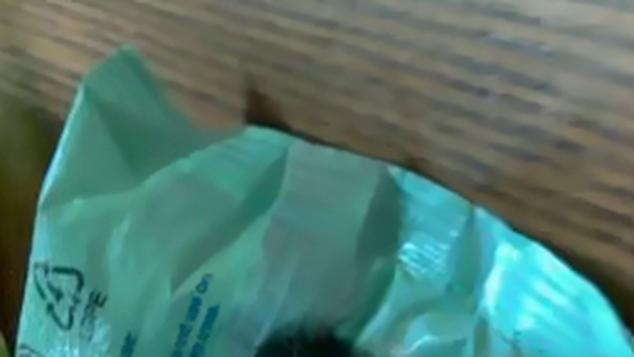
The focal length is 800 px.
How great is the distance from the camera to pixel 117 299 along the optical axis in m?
0.10

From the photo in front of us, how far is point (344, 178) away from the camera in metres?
0.10

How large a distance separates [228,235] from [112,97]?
0.02m

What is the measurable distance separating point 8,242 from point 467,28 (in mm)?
128

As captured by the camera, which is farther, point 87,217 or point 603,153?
point 87,217

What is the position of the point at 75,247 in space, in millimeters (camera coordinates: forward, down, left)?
(97, 8, 29)

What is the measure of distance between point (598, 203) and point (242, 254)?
39mm

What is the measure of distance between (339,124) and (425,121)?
1.3cm

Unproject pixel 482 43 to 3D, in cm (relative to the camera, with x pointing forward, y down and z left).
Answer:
(8.2, -1.4, -1.7)

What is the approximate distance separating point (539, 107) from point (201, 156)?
4.2 cm

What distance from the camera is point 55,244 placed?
9.7 cm

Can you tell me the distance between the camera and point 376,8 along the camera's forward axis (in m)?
0.09

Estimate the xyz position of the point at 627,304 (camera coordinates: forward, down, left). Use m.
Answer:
(0.080, 0.012, -0.030)

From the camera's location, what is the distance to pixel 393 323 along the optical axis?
90mm

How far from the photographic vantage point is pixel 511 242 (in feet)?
0.28

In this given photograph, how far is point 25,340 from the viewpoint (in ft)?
0.34

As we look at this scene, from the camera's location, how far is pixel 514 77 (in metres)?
0.08

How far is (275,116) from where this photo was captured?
0.11m
